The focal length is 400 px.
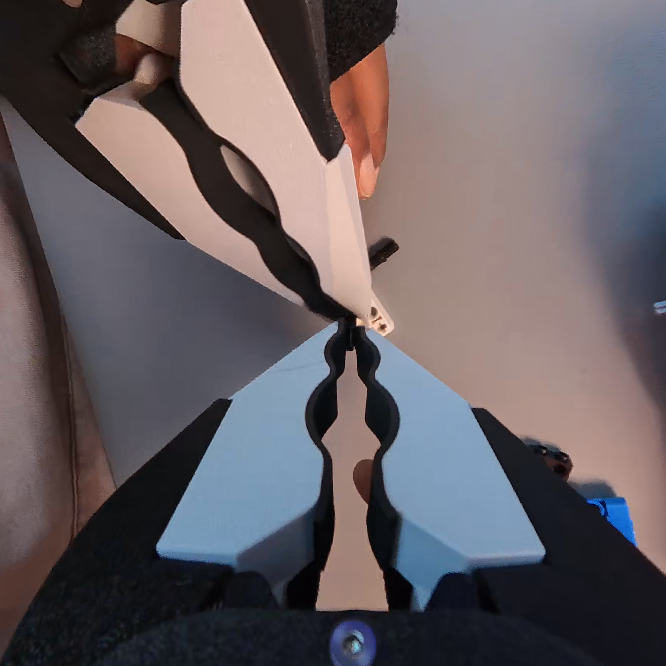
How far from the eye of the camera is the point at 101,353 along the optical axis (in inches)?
9.88

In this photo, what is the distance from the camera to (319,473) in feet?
0.248

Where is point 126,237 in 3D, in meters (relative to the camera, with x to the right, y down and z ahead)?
(-0.110, -0.050, 0.229)

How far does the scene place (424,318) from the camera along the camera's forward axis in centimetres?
17.3

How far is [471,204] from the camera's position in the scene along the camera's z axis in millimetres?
159

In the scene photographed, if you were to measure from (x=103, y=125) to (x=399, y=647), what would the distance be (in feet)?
0.455

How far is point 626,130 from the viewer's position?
0.449ft

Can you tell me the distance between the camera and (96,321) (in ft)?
0.813

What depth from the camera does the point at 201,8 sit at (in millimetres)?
92

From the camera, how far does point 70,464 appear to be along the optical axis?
0.254 meters

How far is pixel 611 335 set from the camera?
0.479 feet

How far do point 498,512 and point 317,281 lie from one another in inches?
3.61

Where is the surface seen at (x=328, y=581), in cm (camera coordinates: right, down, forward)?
(-0.2, 13.9, 21.4)

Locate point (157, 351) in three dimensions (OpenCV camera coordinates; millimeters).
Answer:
(-99, 12, 234)

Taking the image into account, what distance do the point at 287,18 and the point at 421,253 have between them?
0.098 metres
